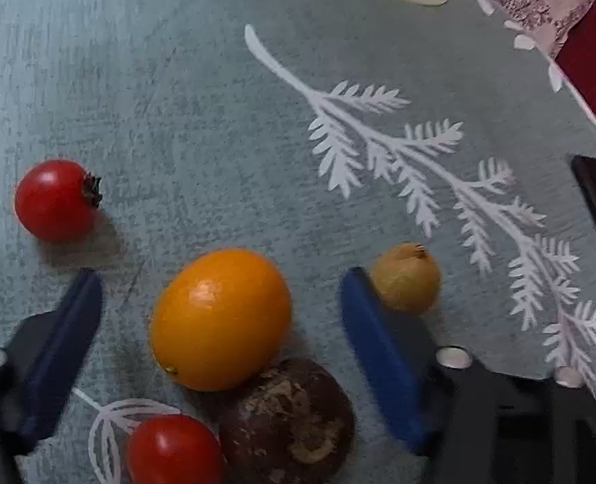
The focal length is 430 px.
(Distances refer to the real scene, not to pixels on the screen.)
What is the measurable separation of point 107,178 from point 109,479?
111 mm

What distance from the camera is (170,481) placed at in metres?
0.095

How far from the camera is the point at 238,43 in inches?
8.03

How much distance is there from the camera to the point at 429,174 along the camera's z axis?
19.9cm

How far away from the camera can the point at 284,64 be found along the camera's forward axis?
0.206m

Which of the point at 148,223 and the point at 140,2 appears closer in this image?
the point at 148,223

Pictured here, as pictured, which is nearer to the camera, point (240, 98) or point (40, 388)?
point (40, 388)

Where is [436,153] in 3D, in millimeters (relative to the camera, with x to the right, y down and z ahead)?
(73, -43, 209)

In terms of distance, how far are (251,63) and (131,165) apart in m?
0.086

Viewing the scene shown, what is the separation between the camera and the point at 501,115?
248mm

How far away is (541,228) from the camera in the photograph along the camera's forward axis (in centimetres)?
21.0

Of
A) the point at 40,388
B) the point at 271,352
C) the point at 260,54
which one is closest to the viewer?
the point at 40,388

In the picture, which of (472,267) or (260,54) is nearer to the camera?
(472,267)

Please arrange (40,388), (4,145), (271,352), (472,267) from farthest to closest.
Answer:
(472,267) > (4,145) > (271,352) > (40,388)

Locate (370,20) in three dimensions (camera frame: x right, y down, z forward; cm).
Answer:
(5.4, -14.5, 25.5)

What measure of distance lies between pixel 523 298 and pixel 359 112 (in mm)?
124

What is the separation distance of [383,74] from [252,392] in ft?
0.618

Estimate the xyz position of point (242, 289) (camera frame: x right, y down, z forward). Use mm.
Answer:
(-15, 13, 116)

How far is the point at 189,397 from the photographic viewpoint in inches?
5.00

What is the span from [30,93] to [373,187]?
6.37 inches

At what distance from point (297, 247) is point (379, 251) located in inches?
1.38

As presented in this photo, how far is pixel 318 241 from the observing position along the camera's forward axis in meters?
0.166

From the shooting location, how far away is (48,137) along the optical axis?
15.0cm
